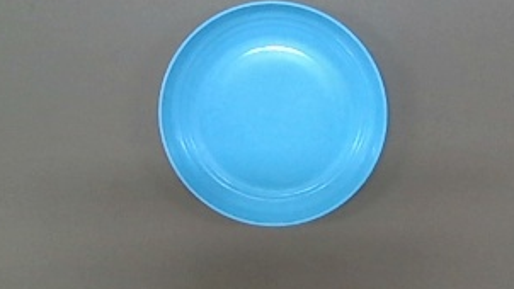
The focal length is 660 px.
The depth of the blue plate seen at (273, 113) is 58.9 cm.
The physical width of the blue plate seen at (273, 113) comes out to 19.8 cm.
